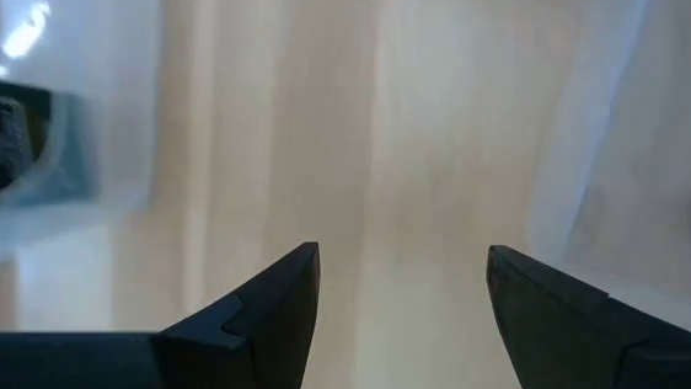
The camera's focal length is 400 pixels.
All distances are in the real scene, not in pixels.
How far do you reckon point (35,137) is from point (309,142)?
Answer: Roughly 13.0 centimetres in a straight line.
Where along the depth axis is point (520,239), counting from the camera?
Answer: Somewhere near 16.6 centimetres.
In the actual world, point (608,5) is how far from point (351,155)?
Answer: About 11.9 centimetres.
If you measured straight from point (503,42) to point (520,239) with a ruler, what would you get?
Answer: I'd say 8.3 centimetres.
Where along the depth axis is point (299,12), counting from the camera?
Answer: That's 18.3 centimetres.
